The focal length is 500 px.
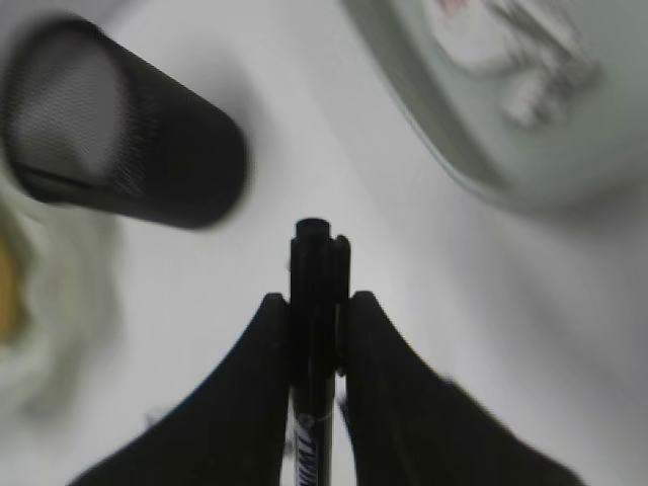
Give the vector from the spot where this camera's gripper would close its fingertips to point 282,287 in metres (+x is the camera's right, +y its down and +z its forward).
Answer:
(-0.024, 0.011, 0.170)

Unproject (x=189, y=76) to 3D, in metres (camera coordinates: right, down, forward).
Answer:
(-0.089, -0.097, 0.326)

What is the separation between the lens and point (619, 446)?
0.741 feet

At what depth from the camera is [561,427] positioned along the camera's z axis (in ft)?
0.77

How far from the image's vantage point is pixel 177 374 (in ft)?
1.01

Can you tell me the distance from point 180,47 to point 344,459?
0.28 metres

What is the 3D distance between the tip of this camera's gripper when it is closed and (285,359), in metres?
0.03

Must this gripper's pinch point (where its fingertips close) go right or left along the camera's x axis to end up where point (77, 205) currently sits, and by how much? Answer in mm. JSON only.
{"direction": "left", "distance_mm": 117}

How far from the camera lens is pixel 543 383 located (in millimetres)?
240

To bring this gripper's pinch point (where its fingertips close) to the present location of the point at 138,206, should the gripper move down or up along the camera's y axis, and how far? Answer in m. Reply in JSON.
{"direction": "up", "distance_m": 0.035}

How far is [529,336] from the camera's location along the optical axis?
0.24 metres

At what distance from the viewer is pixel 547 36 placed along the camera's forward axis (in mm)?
243

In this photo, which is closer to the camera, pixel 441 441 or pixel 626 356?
pixel 441 441

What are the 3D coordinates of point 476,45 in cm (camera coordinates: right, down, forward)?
(7.7, -9.2, 25.6)

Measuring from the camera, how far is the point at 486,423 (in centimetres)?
6.9

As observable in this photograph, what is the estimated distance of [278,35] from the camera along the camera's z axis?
31.0 cm

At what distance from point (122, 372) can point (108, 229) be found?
0.309 ft

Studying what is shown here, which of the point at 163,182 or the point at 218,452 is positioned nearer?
the point at 218,452

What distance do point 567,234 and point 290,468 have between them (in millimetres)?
191

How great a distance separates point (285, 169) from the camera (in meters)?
0.30

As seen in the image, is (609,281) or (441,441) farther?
(609,281)

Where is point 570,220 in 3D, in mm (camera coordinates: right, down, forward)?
(119, -2, 245)

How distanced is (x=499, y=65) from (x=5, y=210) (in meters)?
0.36

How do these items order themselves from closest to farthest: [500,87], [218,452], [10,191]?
[218,452], [500,87], [10,191]

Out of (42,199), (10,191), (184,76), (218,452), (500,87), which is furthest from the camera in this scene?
(10,191)
